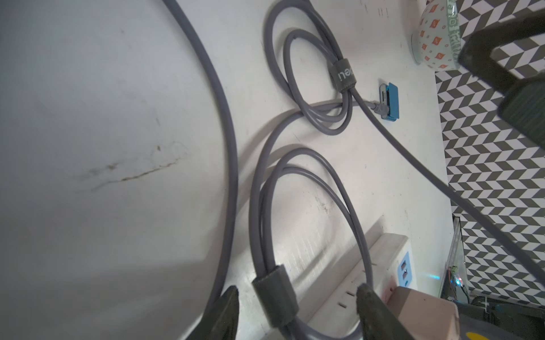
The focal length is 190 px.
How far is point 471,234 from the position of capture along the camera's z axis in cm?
60.2

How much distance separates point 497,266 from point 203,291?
0.864 meters

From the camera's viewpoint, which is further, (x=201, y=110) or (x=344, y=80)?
(x=344, y=80)

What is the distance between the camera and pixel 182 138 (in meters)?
0.094

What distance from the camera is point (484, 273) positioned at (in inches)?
24.41

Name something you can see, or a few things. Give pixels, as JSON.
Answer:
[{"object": "grey charging cable", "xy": [398, 144]}]

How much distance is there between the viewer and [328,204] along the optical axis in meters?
0.169

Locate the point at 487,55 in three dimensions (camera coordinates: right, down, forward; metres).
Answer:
(0.131, -0.081, 0.127)

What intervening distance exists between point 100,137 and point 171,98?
0.106 ft

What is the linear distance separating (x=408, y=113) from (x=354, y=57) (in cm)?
17.7

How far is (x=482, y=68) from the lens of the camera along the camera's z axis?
0.131 meters

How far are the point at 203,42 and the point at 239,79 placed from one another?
0.024 metres

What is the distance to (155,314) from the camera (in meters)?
0.083

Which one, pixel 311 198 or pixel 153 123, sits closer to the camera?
pixel 153 123

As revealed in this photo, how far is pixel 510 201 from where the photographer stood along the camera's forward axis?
0.520 metres

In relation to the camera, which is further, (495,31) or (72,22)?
(495,31)

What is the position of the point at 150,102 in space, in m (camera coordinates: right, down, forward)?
(-0.063, -0.034, 0.086)

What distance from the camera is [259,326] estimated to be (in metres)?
0.117
